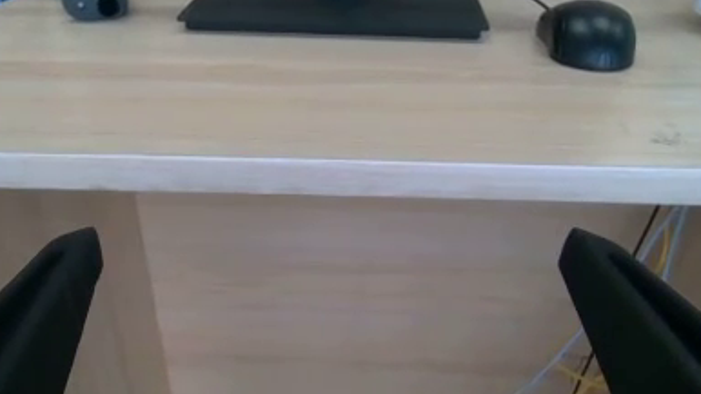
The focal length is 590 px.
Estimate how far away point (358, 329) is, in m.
0.97
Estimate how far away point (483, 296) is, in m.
0.90
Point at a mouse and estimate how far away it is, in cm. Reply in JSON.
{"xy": [585, 31], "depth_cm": 37.3}
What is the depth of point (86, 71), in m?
0.38
